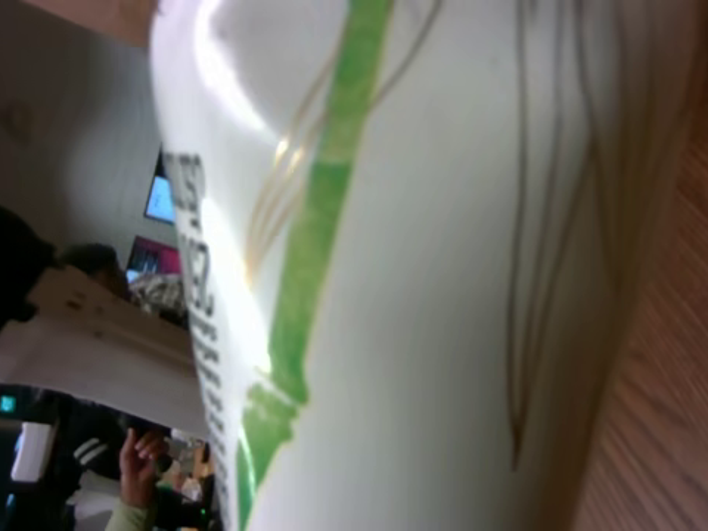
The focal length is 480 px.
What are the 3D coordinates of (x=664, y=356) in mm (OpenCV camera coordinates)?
(187, 55, 273)

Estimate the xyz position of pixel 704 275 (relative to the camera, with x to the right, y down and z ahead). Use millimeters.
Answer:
(205, 6, 263)

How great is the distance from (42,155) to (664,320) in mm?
3947

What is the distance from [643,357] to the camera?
28.5 cm

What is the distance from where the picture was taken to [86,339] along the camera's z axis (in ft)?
0.98

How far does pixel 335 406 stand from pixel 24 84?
4028 mm

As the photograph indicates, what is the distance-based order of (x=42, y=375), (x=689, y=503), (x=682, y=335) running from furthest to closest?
(x=42, y=375)
(x=682, y=335)
(x=689, y=503)

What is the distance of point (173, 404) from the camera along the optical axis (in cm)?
34.1

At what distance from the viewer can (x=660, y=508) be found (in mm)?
251

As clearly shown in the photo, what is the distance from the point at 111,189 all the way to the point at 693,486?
394.0 centimetres

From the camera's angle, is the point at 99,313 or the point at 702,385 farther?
the point at 99,313

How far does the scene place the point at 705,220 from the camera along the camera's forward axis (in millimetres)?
271

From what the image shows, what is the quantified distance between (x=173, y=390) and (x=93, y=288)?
8.5 centimetres

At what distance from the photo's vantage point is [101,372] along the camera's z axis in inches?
12.30

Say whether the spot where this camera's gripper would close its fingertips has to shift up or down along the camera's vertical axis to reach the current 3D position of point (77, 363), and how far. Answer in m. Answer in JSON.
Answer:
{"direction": "down", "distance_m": 0.026}

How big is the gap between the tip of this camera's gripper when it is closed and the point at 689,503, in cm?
24.0

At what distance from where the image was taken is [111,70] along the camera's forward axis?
333.5cm

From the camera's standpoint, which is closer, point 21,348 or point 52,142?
point 21,348

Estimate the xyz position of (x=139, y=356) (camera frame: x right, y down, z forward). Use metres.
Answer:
(-0.137, 0.058, 0.317)

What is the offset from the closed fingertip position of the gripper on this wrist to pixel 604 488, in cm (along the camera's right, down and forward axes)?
(14.9, 10.5, 19.0)

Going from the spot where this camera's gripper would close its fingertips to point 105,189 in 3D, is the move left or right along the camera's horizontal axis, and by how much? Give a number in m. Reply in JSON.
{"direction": "left", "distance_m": 1.803}

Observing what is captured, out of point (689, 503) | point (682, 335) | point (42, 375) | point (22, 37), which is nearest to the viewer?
point (689, 503)

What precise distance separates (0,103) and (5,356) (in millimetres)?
3805

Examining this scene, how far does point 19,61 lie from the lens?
10.537ft

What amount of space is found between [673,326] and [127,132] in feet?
12.52

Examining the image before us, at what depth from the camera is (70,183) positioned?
11.460ft
